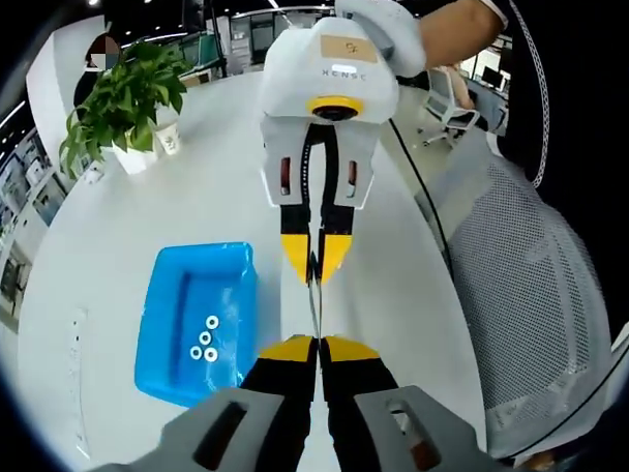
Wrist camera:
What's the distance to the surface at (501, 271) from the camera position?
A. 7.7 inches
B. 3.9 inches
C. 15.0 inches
A
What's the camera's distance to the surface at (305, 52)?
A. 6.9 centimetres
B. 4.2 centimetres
A
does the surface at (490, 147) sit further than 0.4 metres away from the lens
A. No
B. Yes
A
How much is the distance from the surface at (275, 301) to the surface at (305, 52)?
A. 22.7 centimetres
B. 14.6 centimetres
A
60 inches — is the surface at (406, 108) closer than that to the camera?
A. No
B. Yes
A
